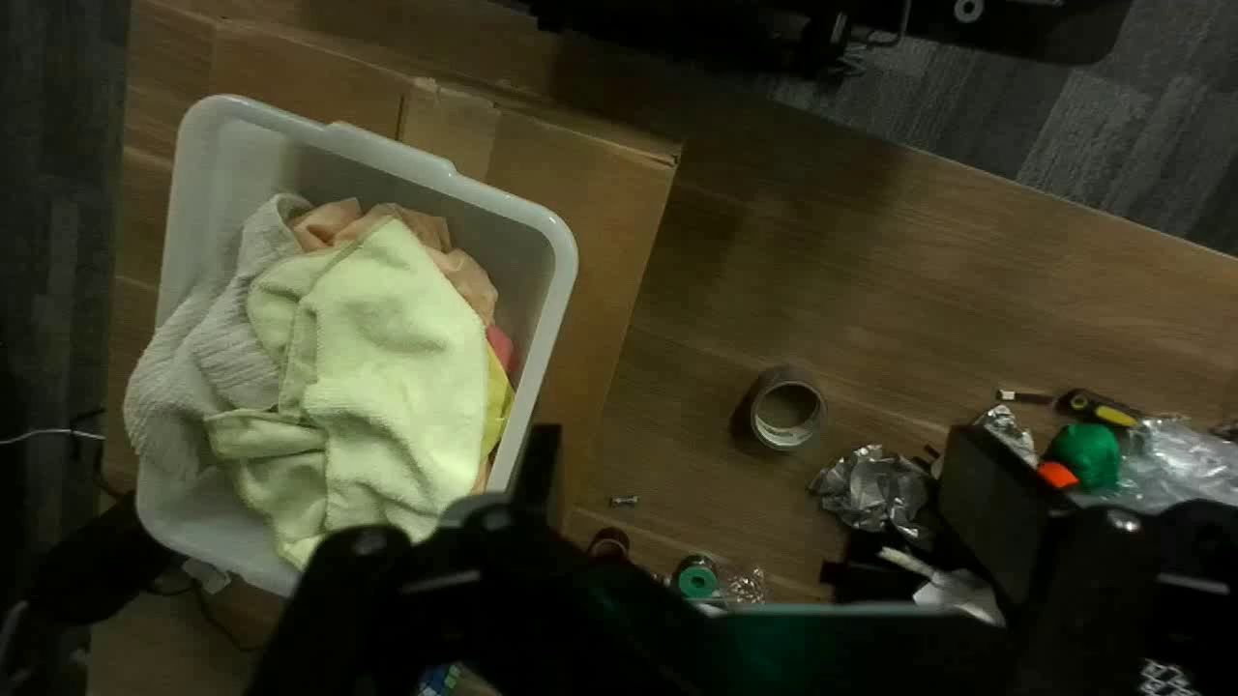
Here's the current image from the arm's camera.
The tape roll seen at (784, 394) is roughly 8.7 cm across.
Checking the pale green cloth seen at (363, 452) against the tape roll seen at (784, 394), the one with less depth is the pale green cloth.
